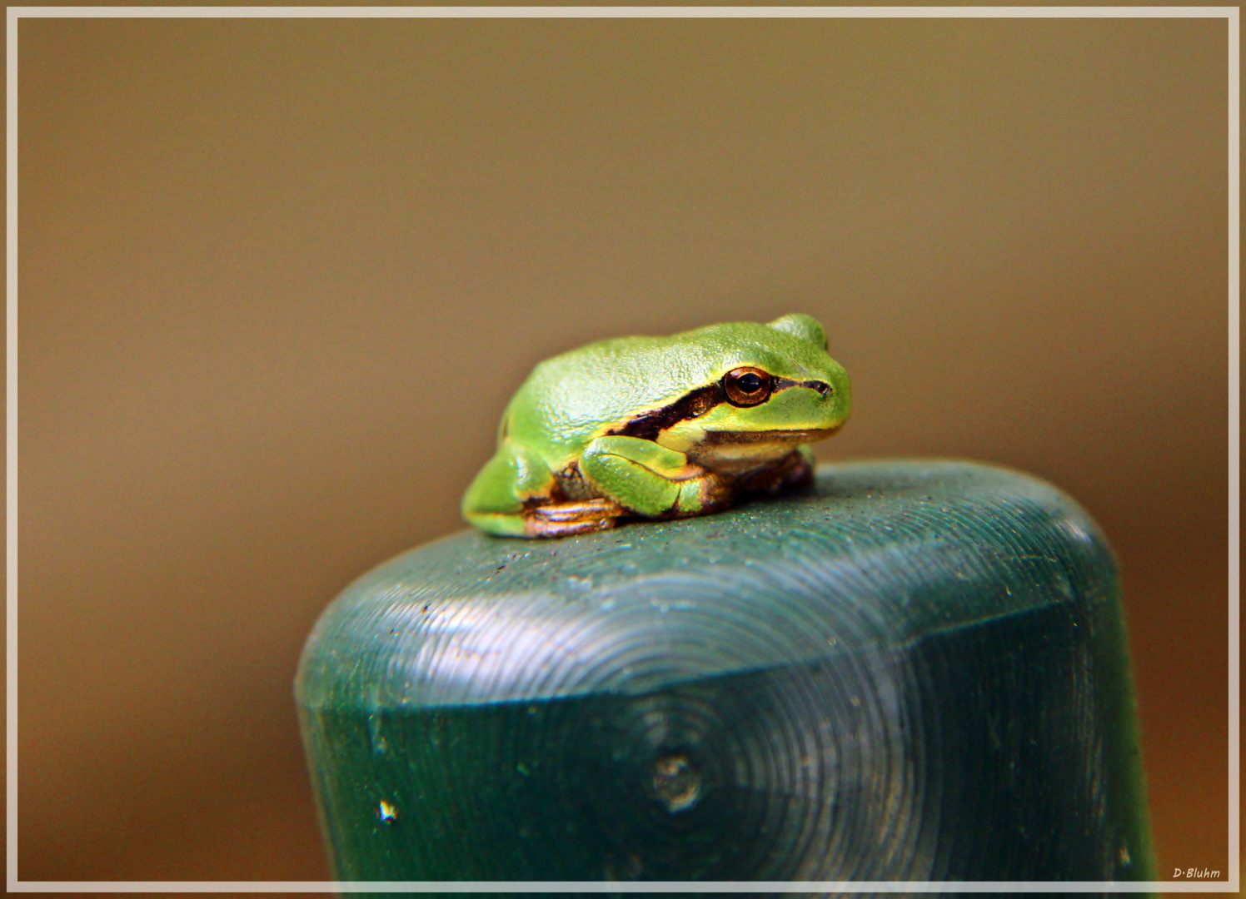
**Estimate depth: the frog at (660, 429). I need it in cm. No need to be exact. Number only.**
14

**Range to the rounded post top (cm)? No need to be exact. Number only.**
11

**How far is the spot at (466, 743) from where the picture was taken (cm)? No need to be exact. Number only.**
11

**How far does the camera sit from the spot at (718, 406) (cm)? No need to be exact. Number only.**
13

